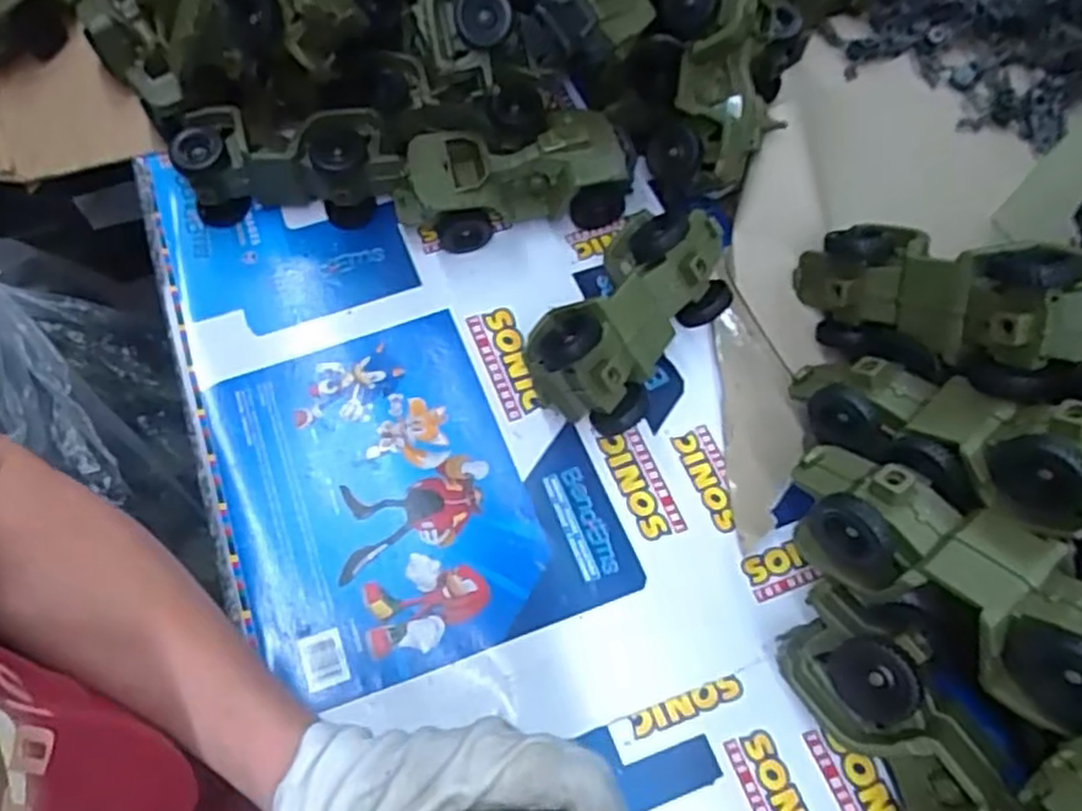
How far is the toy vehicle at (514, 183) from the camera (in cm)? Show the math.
Endpoints: (394, 203), (629, 164)
Actual span ≈ 19.8 cm
Span in the image = √((629 − 394)² + (203 − 164)²) = 238 px
Focal length ≈ 770 px
Distance from the camera = focal length × actual span ÷ span in the image = 770 × 19.8 ÷ 238 = 64.1 cm
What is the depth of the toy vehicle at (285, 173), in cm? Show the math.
Endpoints: (170, 160), (405, 161)
Actual span ≈ 20.1 cm
Span in the image = √((405 − 170)² + (161 − 160)²) = 235 px
Distance from the camera = focal length × actual span ÷ span in the image = 770 × 20.1 ÷ 235 = 65.9 cm
